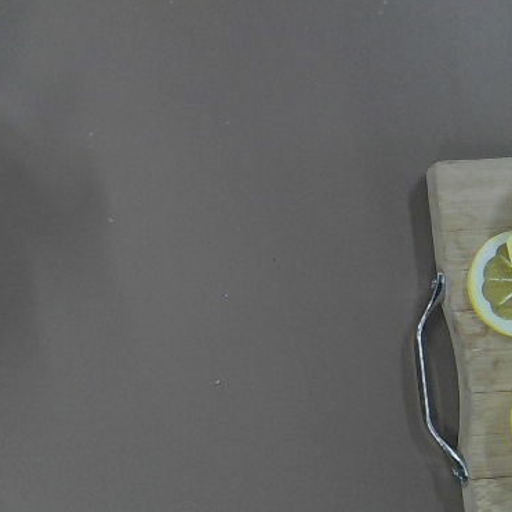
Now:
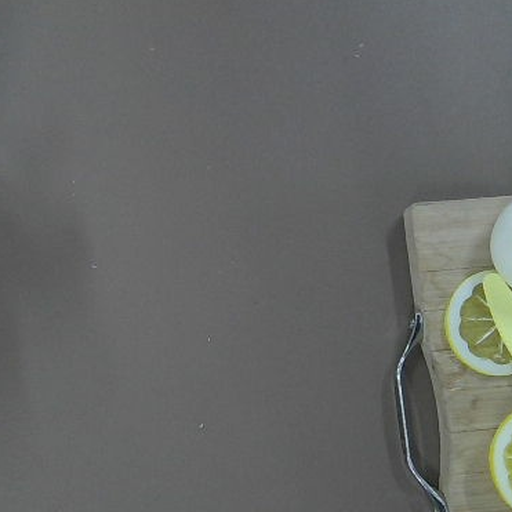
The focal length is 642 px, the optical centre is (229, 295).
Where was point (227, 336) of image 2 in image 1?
[245, 293]
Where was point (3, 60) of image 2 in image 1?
[21, 8]
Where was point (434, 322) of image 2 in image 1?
[456, 282]
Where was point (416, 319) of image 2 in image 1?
[438, 279]
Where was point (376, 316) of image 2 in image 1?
[396, 276]
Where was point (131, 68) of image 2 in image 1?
[151, 19]
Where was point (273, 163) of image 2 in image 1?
[295, 119]
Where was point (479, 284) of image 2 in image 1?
[503, 245]
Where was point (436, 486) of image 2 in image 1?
[455, 447]
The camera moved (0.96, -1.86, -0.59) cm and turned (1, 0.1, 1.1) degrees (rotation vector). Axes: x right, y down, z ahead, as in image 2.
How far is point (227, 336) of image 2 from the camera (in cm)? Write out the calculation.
In image 1: (245, 293)
Lens distortion: small
Corrected for the turn = (245, 293) rotated by (-1, -0.1, -1.1) degrees = (244, 304)
Shift in y = 304 − 336 = -32 px
Pixels from centre = 304 − 295 = 9 px
Depth = (focal length × move down − pixels from centre × move ahead) / shift = (642 × (-1.86) − 9 × (-0.59)) / (-32) = (-1194.12 − (-5.31)) / (-32) = -1188.81 / (-32) = 37.2 cm
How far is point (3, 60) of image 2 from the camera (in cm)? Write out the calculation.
In image 1: (21, 8)
Lens distortion: small
Corrected for the turn = (21, 8) rotated by (-1, -0.1, -1.1) degrees = (16, 25)
Shift in y = 25 − 60 = -35 px
Pixels from centre = 25 − 295 = -270 px
Depth = (focal length × move down − pixels from centre × move ahead) / shift = (642 × (-1.86) − (-270) × (-0.59)) / (-35) = (-1194.12 − 159.3) / (-35) = -1353.42 / (-35) = 38.7 cm
